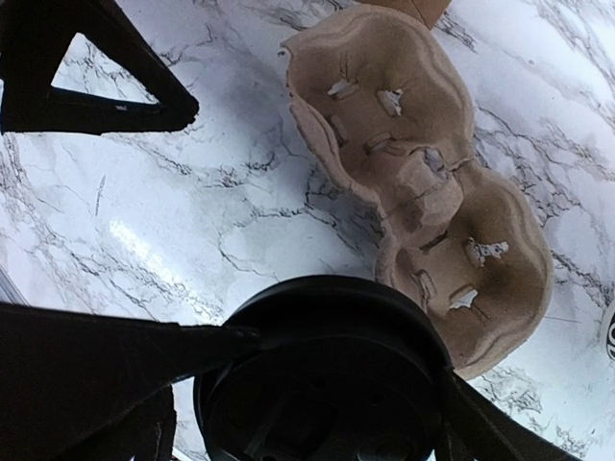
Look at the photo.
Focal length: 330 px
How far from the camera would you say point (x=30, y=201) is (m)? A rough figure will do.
~0.21 m
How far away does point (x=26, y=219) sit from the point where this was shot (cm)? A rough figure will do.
~21 cm
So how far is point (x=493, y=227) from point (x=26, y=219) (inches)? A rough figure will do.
~13 in
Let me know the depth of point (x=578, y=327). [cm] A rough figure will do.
~21 cm
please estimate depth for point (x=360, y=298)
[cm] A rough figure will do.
~9 cm
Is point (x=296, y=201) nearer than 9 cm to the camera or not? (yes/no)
no
